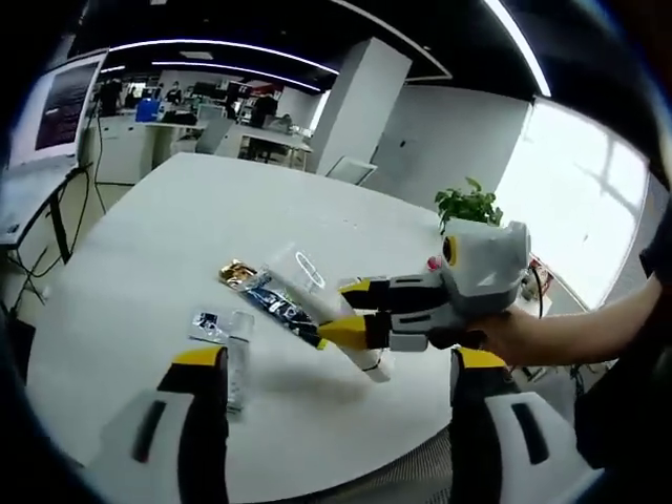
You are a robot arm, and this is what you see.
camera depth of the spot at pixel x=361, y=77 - 2.21 m
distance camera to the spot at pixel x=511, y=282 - 0.14 m
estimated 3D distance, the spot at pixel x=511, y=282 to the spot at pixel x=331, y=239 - 0.47 m
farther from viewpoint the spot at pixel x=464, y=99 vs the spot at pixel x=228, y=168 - The spot at pixel x=464, y=99
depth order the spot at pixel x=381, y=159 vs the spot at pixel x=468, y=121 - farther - The spot at pixel x=381, y=159
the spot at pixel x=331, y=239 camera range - 0.57 m
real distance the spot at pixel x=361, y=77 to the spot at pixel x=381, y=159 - 1.65 m
